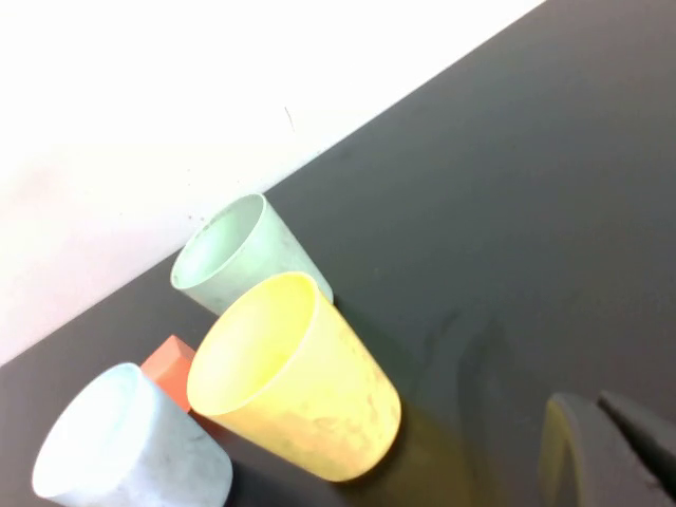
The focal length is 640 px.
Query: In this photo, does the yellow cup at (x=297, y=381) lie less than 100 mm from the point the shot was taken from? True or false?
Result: false
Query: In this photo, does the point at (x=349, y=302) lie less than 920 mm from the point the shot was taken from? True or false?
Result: true
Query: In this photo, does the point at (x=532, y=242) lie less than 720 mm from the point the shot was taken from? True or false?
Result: true
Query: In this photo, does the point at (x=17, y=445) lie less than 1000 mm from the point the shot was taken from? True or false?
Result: true
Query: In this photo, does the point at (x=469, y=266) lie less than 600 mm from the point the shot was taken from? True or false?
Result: true
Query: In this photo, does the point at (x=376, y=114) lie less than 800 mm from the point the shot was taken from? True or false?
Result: true
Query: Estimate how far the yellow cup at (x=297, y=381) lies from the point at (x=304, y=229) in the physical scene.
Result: approximately 260 mm
